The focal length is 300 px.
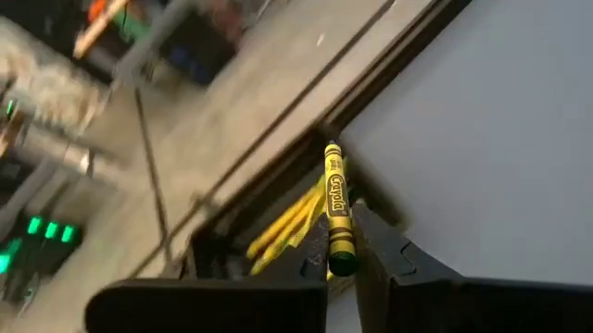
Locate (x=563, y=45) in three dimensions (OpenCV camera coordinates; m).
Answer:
(0.180, -0.084, 0.202)

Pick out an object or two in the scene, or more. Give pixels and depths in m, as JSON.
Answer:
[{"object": "yellow crayon", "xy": [337, 200], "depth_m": 0.105}]

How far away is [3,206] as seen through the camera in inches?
90.97

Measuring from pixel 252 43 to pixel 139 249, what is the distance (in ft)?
5.758

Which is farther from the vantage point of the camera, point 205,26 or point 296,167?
point 205,26

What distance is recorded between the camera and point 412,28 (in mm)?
265

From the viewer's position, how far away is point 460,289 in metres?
0.035

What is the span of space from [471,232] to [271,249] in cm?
14.7

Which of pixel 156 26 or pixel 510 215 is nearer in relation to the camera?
pixel 510 215

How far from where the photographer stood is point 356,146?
0.866ft

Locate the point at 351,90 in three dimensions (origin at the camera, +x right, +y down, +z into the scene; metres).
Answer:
(0.048, -0.072, 0.273)

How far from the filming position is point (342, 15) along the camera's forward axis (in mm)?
1873

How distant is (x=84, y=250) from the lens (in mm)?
2401

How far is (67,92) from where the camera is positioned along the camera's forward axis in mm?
3332

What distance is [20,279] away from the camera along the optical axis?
8.136ft

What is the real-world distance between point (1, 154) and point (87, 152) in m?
0.734

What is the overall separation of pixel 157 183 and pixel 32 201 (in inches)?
50.87

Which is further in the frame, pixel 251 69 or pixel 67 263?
pixel 67 263
